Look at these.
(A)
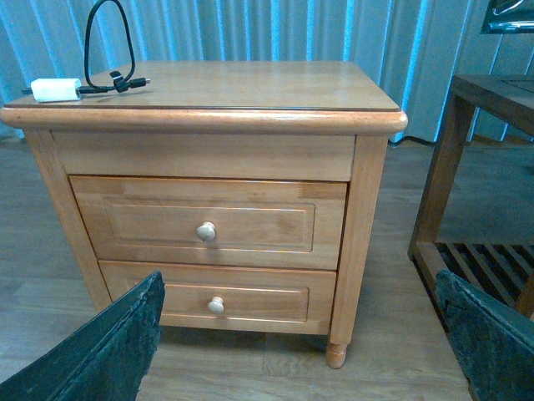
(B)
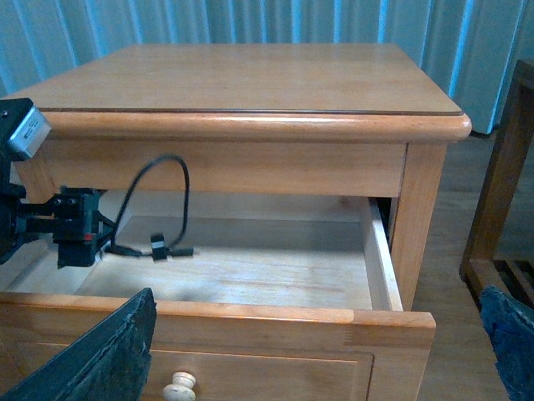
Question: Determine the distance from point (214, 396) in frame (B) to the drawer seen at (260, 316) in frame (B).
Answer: 10.2 cm

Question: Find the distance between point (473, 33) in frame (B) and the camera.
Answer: 135.8 cm

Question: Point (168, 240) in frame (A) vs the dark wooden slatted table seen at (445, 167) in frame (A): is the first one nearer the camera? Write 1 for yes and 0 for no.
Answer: 1

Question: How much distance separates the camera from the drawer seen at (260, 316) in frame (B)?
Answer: 27.2 cm

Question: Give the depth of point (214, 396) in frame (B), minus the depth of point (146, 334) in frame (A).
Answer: 23.6 cm

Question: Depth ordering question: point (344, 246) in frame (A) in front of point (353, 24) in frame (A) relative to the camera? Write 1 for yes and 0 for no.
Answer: 1

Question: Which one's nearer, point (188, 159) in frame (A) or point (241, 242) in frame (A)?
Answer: Point (188, 159) in frame (A)

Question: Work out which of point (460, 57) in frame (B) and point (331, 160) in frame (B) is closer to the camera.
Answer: Point (331, 160) in frame (B)

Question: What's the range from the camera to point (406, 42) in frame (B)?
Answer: 139.0 cm

